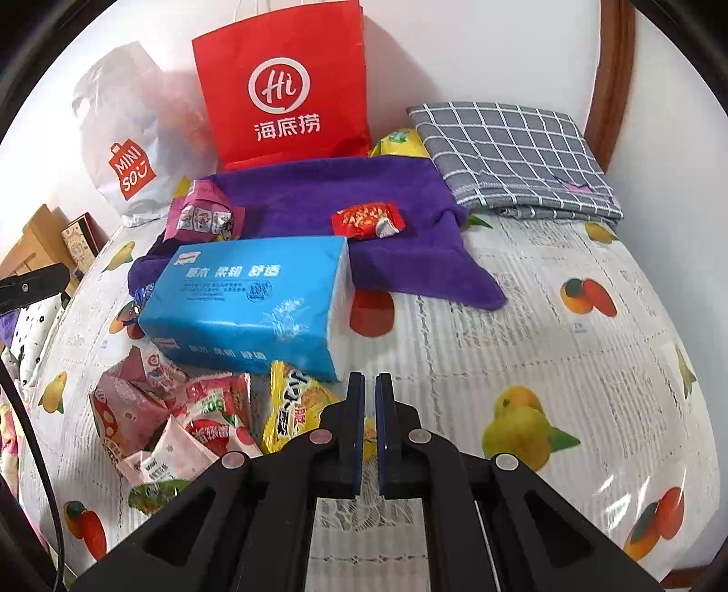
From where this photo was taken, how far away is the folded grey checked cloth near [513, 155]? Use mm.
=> 335 millimetres.
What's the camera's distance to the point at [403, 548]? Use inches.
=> 4.5 inches.
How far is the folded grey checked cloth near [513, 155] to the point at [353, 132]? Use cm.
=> 23.9 centimetres.
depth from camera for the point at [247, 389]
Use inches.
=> 6.2 inches.
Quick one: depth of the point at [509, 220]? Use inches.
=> 12.0 inches.
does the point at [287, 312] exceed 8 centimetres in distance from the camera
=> Yes.
